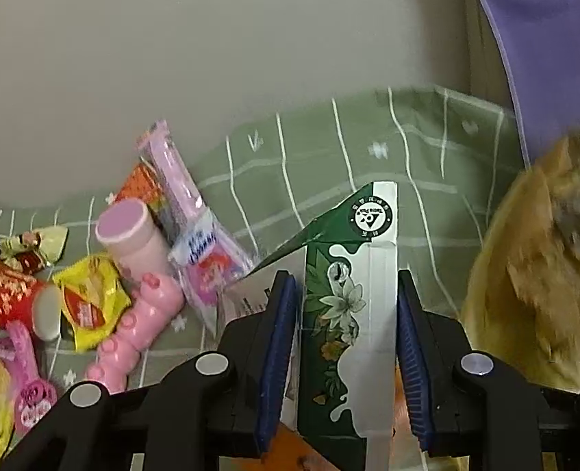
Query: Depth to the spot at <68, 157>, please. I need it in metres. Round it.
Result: 0.38 metres.
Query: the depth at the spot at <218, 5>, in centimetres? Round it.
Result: About 28 centimetres from the camera.
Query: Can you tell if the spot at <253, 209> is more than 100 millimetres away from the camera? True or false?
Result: true
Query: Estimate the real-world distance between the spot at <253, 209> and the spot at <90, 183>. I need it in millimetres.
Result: Just about 206 millimetres.
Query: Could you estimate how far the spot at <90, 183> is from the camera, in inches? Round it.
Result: Roughly 16 inches.
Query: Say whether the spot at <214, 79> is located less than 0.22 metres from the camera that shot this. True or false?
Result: false
